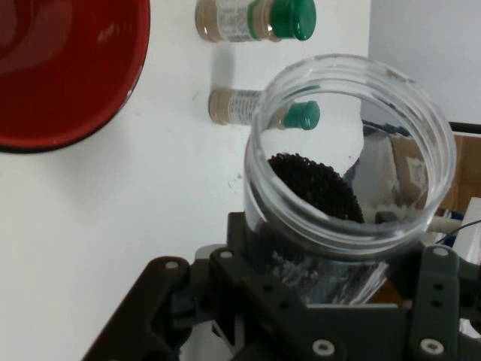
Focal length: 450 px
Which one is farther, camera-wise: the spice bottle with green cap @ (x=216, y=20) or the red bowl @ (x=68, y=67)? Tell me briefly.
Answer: The spice bottle with green cap, it's more distant.
